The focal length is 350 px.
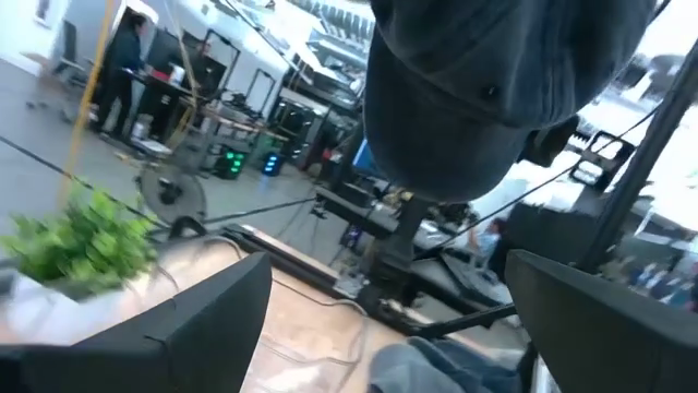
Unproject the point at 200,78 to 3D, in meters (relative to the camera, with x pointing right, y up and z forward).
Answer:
(-2.094, 1.686, 4.849)

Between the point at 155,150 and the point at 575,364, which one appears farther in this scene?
the point at 155,150

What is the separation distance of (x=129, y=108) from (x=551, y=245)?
225.62 inches

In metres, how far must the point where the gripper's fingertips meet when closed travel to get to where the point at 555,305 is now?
0.05

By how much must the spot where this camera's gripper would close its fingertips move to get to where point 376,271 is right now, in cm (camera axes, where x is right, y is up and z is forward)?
(4.5, -13.9, 67.8)

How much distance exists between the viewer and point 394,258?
0.78 m

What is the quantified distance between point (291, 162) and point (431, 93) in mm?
5966

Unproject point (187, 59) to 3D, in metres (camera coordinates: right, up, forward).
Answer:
(-2.125, 1.814, 4.522)

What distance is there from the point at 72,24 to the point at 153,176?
3478mm

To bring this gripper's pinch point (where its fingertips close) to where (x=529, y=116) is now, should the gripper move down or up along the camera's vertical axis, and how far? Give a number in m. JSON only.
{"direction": "up", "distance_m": 0.067}

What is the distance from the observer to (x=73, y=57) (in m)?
4.54

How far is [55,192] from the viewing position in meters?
2.61

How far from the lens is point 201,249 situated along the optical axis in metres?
0.72

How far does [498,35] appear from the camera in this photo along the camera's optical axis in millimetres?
172

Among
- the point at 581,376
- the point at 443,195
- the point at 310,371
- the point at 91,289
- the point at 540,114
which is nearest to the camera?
the point at 581,376

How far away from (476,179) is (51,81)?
6220 millimetres

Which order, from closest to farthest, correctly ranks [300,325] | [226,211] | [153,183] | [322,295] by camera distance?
[300,325], [322,295], [153,183], [226,211]

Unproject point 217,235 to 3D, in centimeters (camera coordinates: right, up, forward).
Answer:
(-30.0, -7.8, 78.7)

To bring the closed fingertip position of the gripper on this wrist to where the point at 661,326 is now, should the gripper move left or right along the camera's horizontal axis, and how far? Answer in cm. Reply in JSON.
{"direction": "right", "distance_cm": 4.2}

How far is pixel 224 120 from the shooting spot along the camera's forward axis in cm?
534.0

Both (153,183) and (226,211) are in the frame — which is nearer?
(153,183)

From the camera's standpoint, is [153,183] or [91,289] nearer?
[91,289]

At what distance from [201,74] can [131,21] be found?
3.150ft

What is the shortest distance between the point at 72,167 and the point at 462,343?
3.69 metres

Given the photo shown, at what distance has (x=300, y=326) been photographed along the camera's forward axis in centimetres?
60.7

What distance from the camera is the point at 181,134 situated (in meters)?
5.05

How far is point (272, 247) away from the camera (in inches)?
34.27
